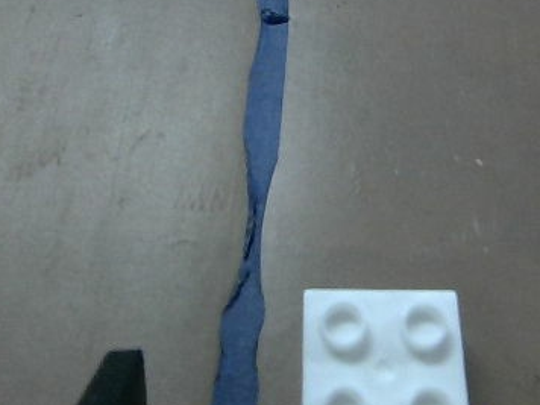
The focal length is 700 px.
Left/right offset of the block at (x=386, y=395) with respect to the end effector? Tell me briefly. For the block at (x=386, y=395): 0.4 cm right.
